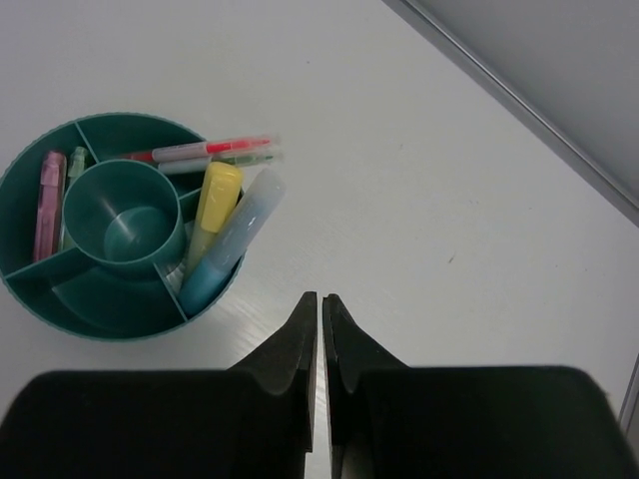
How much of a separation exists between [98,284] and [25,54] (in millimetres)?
216

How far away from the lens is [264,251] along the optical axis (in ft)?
1.187

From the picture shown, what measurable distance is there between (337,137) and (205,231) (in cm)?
20.1

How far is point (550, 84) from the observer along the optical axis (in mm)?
511

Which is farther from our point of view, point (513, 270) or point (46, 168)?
point (513, 270)

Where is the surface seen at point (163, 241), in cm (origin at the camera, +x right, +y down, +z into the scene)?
(-13.1, -0.2, 31.3)

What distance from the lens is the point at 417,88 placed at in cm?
45.6

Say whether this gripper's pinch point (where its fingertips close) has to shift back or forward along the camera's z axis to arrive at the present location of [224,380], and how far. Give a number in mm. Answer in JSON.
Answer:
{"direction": "back", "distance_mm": 116}

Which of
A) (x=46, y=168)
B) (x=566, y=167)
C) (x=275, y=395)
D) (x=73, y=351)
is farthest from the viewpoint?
(x=566, y=167)

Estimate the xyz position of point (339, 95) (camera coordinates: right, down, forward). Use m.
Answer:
(0.014, -0.161, 0.422)

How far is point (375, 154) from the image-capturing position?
420mm

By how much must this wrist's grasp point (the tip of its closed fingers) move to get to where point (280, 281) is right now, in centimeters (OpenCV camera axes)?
(-4.0, 1.3, 21.2)

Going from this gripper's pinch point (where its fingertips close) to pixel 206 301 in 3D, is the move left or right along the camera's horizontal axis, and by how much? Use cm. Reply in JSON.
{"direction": "left", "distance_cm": 8.2}

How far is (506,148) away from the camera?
0.479m

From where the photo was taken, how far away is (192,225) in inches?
11.13

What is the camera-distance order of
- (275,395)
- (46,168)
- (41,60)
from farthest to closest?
(41,60) → (46,168) → (275,395)

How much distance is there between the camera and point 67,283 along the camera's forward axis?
283 mm

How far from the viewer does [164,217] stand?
1.027ft

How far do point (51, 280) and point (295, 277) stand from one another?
0.616ft

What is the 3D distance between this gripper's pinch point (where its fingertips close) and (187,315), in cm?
16.6

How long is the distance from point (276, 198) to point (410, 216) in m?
0.212

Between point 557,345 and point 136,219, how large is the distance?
17.88 inches

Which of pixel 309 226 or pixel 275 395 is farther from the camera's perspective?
pixel 309 226

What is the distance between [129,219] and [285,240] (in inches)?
5.24

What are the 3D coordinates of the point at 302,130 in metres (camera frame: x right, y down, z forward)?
(-0.025, -0.116, 0.399)

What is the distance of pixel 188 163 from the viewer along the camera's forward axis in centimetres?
27.1
